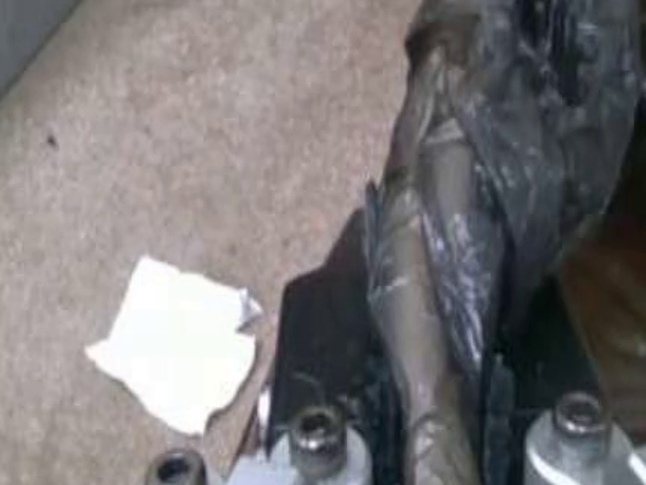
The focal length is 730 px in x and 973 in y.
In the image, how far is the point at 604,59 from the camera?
137 millimetres

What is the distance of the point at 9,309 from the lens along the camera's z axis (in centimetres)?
57.0

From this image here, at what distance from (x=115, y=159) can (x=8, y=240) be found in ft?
0.325

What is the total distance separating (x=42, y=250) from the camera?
1.942 feet

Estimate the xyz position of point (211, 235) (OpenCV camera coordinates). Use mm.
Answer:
(-90, -4, 588)

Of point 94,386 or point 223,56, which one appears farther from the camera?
point 223,56

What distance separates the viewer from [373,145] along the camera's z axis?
0.620 metres

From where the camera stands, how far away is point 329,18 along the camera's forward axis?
68.8cm

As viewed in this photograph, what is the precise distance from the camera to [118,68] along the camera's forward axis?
0.674 meters

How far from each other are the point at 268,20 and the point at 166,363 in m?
0.278

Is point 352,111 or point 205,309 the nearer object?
point 205,309

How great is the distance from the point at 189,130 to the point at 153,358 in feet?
0.546

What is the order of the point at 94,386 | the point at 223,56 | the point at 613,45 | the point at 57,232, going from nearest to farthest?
the point at 613,45 → the point at 94,386 → the point at 57,232 → the point at 223,56

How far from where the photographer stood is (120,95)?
0.659 metres

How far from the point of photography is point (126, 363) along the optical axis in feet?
1.775

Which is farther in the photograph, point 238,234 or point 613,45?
point 238,234

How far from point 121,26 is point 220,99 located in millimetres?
126

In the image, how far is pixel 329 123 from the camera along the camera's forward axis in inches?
24.86

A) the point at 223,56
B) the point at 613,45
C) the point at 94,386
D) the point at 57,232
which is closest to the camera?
the point at 613,45

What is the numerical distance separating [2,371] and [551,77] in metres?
0.508

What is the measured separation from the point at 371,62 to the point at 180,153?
0.597ft

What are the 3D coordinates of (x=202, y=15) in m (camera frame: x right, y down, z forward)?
(-0.116, -0.163, 0.698)

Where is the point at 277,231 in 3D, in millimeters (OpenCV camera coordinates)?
(-37, -7, 586)
